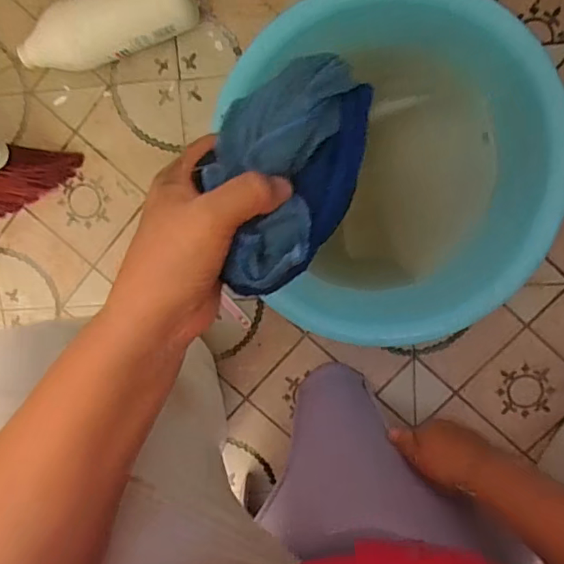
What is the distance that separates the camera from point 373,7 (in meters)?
0.512

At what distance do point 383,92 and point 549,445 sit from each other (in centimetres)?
51.1

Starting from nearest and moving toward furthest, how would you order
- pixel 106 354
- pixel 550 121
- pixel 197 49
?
pixel 106 354 < pixel 550 121 < pixel 197 49

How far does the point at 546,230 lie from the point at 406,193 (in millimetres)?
152

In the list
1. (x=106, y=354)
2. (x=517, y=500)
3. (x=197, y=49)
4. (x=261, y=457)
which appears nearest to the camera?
(x=106, y=354)

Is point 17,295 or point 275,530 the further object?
point 17,295

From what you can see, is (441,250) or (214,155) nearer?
(214,155)

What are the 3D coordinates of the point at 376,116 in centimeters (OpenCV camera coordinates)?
(10.5, -18.3, 56.3)

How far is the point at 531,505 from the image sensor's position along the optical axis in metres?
0.407

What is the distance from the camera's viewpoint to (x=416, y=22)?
1.685ft

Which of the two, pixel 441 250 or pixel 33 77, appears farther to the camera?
pixel 33 77

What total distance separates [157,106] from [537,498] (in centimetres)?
60.8

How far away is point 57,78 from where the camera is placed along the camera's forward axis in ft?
2.205

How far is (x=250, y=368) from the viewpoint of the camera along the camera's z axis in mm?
733

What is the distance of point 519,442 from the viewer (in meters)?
0.709

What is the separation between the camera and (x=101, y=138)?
2.246 ft

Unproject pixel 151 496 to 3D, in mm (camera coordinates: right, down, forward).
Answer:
(-89, 146, 348)

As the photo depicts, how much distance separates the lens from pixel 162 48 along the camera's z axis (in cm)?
65.3

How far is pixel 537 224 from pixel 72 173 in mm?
585

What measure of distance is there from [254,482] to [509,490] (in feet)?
1.335

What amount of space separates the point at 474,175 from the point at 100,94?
0.483 metres

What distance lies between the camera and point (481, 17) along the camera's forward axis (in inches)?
19.64

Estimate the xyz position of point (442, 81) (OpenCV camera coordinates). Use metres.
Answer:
(0.168, -0.210, 0.532)
